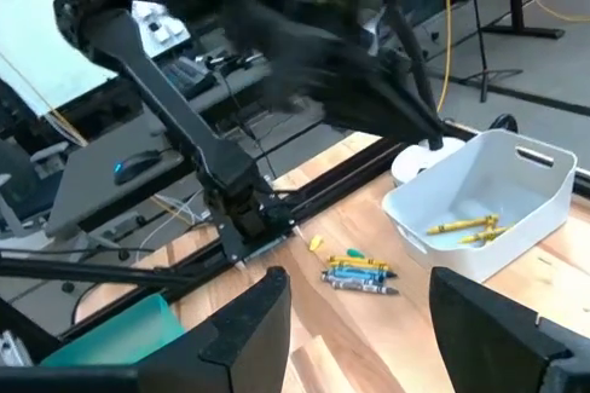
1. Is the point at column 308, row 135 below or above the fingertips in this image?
Above
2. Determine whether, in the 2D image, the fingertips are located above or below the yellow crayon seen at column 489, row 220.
Below
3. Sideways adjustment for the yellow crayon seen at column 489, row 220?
0.192 m right
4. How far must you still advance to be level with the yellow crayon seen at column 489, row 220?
Around 0.368 m
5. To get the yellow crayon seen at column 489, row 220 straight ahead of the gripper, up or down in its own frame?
Down
